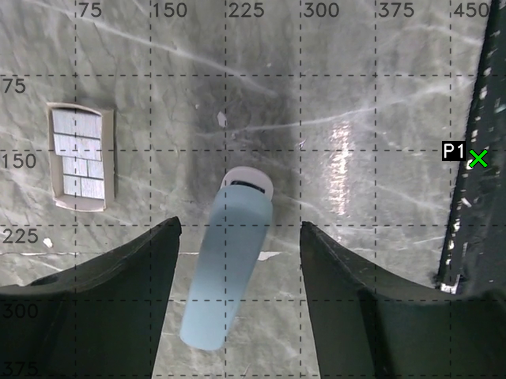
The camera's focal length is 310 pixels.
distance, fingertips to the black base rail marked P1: 14.0 cm.
